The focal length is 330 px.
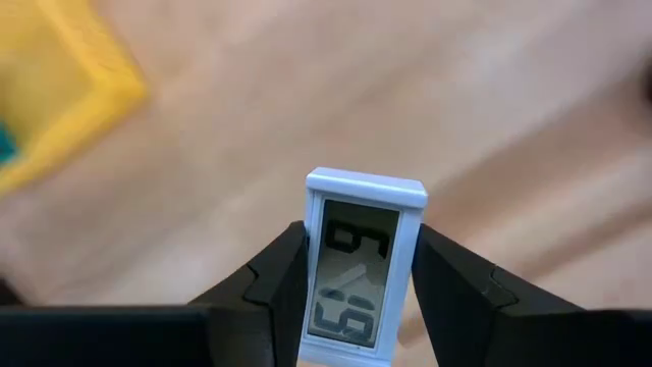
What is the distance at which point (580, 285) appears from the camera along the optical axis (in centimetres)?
20.6

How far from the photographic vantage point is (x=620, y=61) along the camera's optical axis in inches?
6.93

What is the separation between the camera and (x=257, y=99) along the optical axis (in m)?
0.193

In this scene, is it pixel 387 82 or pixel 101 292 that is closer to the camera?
pixel 387 82

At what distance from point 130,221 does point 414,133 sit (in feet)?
0.623

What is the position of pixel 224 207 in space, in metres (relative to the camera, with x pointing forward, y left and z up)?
(0.210, 0.066, -0.013)

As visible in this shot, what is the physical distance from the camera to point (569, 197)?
0.636 feet

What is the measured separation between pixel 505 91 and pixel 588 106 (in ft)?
0.153

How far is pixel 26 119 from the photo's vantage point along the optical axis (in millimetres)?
205

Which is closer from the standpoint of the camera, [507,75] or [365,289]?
[365,289]

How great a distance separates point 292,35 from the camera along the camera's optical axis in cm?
18.4

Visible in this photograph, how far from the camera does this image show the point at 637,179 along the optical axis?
0.189m

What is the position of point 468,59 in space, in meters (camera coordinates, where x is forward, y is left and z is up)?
(0.181, -0.077, 0.070)

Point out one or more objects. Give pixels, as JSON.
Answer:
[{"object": "clear window", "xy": [366, 208]}]

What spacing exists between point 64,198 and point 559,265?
322mm

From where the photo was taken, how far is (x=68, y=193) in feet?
0.706

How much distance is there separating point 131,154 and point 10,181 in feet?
0.218

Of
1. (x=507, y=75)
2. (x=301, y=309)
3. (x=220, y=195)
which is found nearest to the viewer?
(x=301, y=309)
